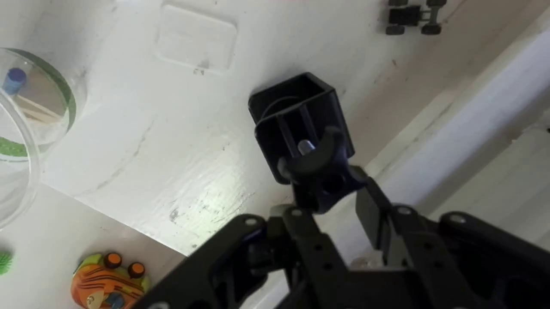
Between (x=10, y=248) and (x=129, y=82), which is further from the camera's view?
(x=10, y=248)

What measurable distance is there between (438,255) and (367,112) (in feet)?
0.602

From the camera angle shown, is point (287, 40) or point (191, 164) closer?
point (287, 40)

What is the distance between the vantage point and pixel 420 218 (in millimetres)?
122

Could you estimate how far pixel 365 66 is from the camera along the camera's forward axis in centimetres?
24.4

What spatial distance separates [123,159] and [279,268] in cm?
18.5

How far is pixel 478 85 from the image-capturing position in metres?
0.188

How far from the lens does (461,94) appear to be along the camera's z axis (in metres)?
0.194

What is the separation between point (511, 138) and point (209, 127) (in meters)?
0.209

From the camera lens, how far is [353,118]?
0.263 m

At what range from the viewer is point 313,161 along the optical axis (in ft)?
0.497

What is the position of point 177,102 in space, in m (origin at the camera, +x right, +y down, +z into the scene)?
(-0.075, -0.041, 0.238)

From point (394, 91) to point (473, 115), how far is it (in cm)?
7.5

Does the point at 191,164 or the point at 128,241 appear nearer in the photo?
the point at 191,164

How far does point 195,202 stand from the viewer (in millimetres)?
280

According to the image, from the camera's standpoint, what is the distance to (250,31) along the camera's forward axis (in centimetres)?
22.2

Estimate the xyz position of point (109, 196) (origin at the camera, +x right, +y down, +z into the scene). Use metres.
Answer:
(-0.141, 0.033, 0.266)

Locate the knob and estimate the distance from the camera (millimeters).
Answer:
[320,174], 148 millimeters
